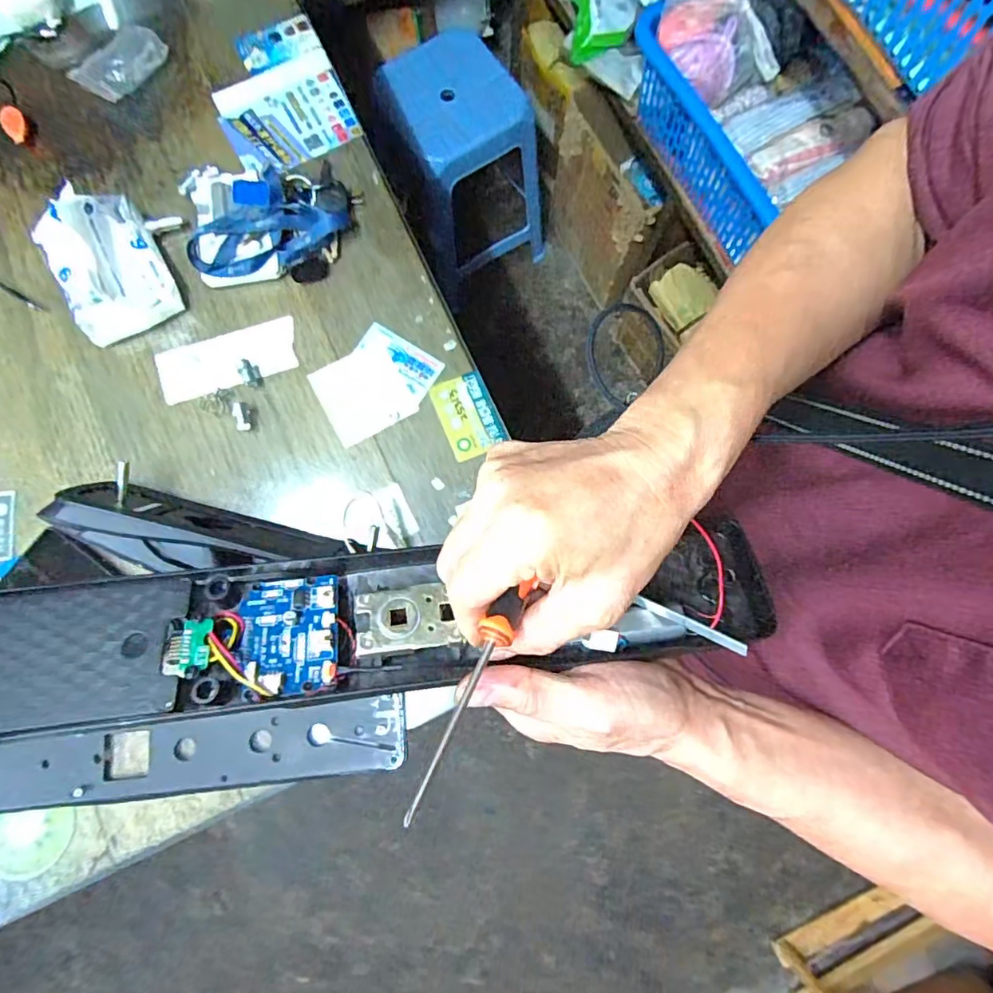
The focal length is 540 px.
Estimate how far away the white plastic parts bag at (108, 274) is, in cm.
53.9
